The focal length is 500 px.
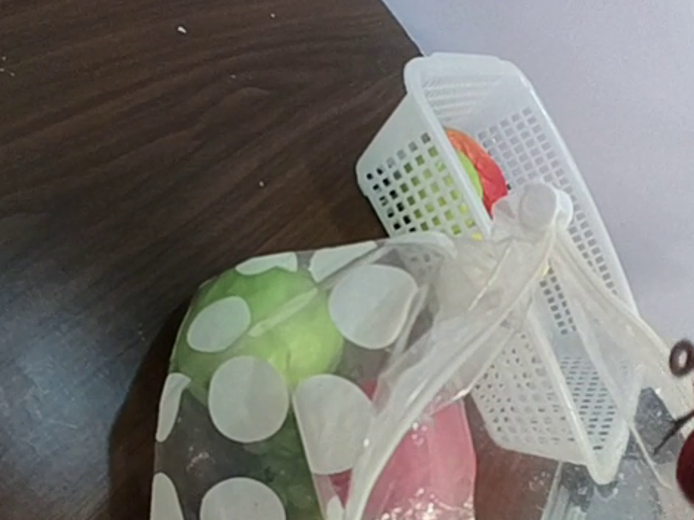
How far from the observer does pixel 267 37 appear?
0.391 meters

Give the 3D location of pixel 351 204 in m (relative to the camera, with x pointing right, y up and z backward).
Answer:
(0.003, 0.044, -0.386)

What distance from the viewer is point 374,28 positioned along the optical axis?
0.524 meters

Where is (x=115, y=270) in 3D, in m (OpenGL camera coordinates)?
(-0.121, -0.004, -0.241)

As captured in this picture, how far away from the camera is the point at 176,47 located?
32.0 cm

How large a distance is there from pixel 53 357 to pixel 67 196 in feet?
0.282

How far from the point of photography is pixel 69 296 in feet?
0.719

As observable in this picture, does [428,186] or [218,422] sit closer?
[218,422]

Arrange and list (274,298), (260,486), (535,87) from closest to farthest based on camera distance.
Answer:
(260,486) < (274,298) < (535,87)

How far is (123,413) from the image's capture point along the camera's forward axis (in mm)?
217

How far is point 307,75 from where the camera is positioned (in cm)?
40.6

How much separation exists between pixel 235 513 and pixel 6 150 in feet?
0.701

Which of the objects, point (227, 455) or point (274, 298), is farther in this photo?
point (274, 298)

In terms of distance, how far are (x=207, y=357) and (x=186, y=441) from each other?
3.6cm

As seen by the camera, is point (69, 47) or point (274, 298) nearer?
point (274, 298)

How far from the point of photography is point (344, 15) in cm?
48.7

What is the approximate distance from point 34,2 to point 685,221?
2.294ft

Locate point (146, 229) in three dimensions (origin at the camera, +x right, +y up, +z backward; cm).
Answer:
(-11.1, 1.9, -26.2)

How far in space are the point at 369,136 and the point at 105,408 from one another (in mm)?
318

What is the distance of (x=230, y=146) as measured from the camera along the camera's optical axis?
323 millimetres

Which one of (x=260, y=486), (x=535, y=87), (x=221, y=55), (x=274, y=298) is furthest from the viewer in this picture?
(x=535, y=87)

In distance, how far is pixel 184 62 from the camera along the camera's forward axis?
12.62 inches

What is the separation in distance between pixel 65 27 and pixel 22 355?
20.9 centimetres
